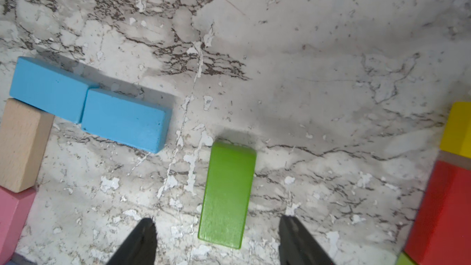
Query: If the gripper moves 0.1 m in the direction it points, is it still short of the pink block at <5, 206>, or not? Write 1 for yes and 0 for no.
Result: 0
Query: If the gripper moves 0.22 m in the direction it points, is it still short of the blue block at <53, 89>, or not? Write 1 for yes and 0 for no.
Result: 0
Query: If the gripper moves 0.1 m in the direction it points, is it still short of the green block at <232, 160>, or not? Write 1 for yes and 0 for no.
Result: 0
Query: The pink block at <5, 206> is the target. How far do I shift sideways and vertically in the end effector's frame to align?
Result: left by 6.2 in, down by 2.2 in
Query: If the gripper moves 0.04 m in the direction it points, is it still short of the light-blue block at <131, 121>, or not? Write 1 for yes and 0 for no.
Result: 1
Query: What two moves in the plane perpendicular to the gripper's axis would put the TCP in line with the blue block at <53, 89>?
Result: left by 4.5 in, up by 0.8 in
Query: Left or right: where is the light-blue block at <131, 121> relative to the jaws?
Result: left
